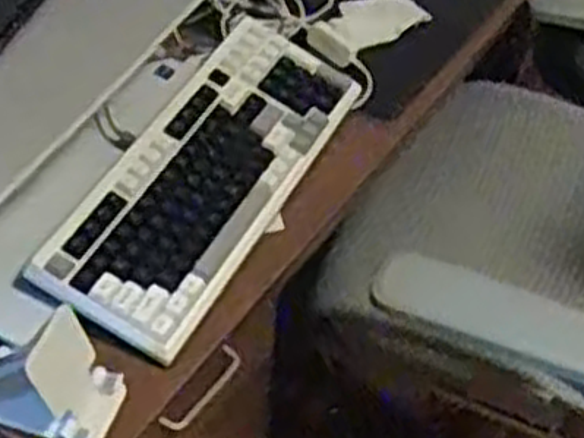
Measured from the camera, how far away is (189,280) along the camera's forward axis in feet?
2.969

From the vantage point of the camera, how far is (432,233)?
1.493 metres

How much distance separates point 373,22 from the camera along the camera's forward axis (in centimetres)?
112.3

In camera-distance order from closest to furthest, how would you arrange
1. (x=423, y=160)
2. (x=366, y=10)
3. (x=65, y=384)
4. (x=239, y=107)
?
(x=65, y=384)
(x=239, y=107)
(x=366, y=10)
(x=423, y=160)

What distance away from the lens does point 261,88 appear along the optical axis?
1.045m

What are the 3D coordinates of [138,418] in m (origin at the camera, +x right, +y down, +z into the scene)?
(-0.122, 0.158, 0.859)

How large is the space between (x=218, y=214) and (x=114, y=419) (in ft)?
0.690

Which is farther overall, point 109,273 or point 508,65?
point 508,65

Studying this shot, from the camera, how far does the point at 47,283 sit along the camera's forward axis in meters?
0.878

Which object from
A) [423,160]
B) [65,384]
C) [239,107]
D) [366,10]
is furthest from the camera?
[423,160]

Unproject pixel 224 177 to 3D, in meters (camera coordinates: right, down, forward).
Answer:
(-0.062, -0.038, 0.979)

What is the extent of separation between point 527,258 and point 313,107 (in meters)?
0.589

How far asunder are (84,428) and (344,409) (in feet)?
2.315

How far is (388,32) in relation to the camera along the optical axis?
3.686ft

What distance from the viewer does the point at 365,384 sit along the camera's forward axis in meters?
1.483

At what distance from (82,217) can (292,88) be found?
0.260m

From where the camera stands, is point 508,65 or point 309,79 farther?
point 508,65

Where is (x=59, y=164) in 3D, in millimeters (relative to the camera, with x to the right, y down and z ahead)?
(-200, -47, 928)

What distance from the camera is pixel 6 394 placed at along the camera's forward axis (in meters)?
0.858

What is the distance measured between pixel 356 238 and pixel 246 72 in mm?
468

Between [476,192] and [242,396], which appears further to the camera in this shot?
[476,192]

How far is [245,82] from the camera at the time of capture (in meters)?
1.046

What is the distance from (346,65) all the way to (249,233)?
262mm
